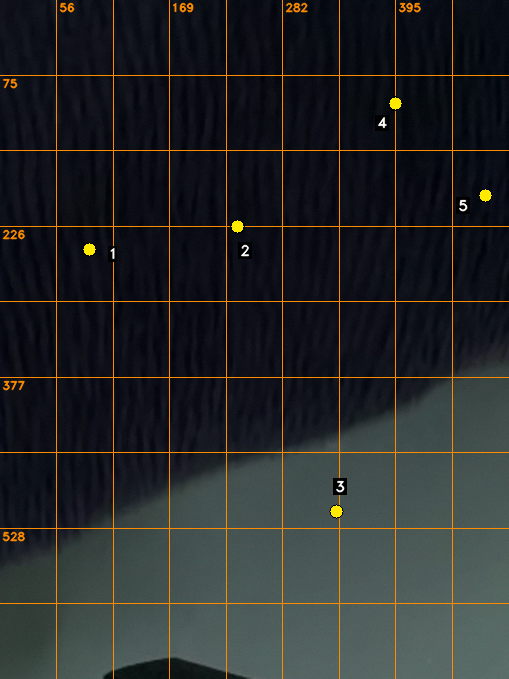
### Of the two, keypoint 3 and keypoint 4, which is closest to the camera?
keypoint 4

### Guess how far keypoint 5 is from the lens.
about 9.0 cm

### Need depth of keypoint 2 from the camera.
about 8.2 cm

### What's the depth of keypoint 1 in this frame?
about 7.9 cm

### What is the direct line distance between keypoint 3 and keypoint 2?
about 7.4 cm

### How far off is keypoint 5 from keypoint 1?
about 3.2 cm

